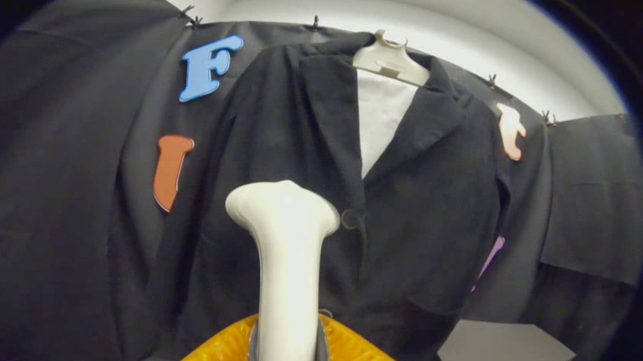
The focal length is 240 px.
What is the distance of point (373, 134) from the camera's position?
0.922 feet

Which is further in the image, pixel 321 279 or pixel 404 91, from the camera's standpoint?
pixel 404 91

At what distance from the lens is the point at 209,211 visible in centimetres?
24.9

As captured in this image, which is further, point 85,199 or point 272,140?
point 85,199

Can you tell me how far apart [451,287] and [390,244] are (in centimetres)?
10.9

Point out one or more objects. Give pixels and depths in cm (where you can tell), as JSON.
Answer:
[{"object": "dark button", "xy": [352, 219], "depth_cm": 24.6}, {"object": "cream garment steamer", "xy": [286, 276], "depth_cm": 11.3}, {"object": "dark jacket", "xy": [421, 200], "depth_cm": 26.0}, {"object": "pale hanger", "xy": [389, 61]}, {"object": "white panel", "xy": [380, 124], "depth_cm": 28.5}]

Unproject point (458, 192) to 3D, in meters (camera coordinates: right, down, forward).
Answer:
(0.171, 0.009, 0.268)

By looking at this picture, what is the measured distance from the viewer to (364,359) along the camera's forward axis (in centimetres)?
7.2

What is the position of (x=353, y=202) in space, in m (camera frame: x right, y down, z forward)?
(0.033, 0.024, 0.246)

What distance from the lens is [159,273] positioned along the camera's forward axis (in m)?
0.229

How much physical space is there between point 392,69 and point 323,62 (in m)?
0.109

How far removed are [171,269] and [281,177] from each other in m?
0.185

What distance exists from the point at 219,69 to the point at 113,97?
0.420m

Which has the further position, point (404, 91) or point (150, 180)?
point (150, 180)

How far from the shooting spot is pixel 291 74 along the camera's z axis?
298 mm

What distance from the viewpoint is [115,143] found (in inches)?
23.54

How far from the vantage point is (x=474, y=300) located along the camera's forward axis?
0.736 metres

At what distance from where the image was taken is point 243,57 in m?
0.829
